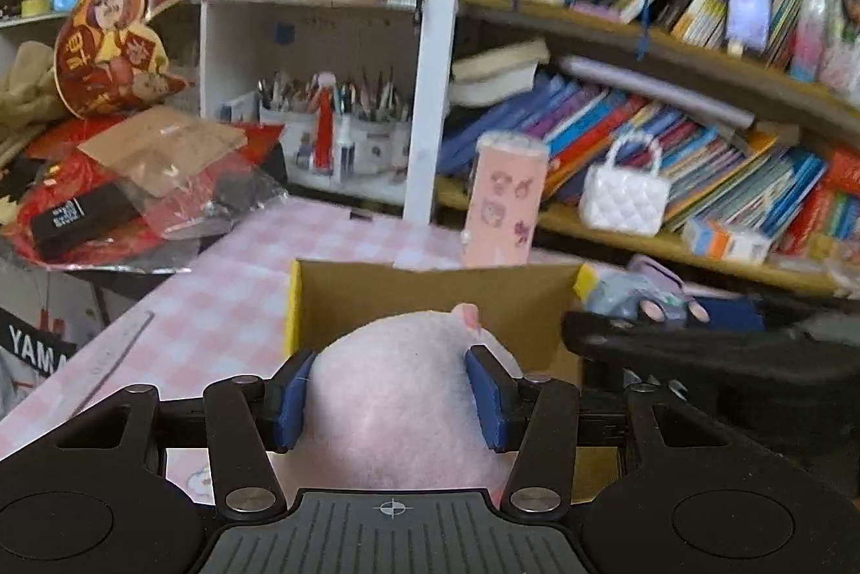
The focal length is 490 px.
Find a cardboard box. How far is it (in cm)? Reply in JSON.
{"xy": [522, 302], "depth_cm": 38.9}
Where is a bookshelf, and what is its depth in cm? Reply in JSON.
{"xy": [608, 34], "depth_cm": 57.2}
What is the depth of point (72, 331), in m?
1.077
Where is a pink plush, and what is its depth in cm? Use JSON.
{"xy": [391, 409], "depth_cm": 11.0}
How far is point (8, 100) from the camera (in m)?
0.658
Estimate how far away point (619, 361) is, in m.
0.130
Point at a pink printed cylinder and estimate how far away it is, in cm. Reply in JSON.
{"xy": [511, 162], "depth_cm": 51.5}
